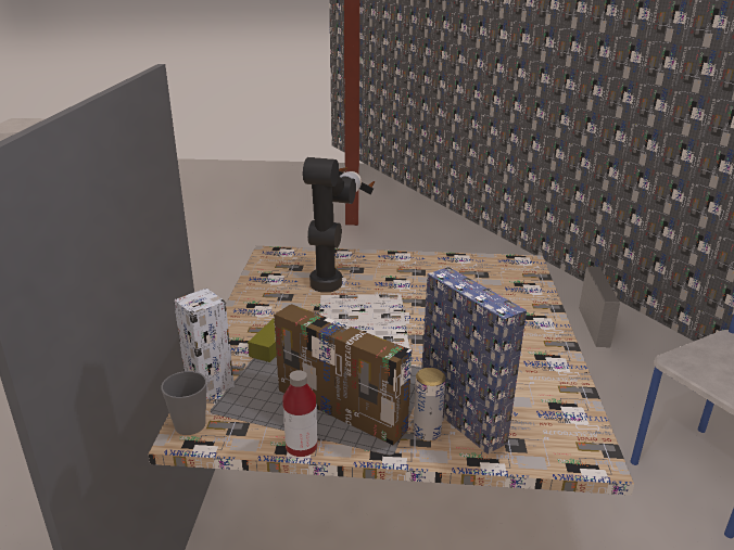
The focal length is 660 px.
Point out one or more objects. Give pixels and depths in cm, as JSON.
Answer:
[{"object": "bottle", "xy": [300, 416], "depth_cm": 112.9}, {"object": "box", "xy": [205, 339], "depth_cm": 126.0}, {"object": "can", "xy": [429, 404], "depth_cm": 117.0}]

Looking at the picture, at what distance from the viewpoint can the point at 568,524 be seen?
220.2cm

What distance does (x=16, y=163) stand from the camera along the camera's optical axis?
43.29 inches

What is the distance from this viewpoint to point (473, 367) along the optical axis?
3.784ft

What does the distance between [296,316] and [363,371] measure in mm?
177

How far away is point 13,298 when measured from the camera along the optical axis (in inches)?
43.41

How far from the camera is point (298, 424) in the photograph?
3.731 ft

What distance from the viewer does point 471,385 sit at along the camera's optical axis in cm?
117.2

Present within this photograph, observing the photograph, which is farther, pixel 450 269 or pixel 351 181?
pixel 351 181

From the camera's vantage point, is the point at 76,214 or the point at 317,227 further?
the point at 317,227

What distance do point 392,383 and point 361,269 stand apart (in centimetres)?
73.5

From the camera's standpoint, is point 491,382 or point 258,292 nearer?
point 491,382

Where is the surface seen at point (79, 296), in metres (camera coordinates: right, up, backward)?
(-0.592, -0.045, -1.334)

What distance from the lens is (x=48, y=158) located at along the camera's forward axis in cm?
119.8

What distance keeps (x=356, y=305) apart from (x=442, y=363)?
37.0cm

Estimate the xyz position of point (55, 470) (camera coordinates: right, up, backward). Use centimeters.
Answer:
(-60.9, -38.3, -126.1)

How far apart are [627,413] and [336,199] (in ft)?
5.66

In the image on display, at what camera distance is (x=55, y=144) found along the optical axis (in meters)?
1.22
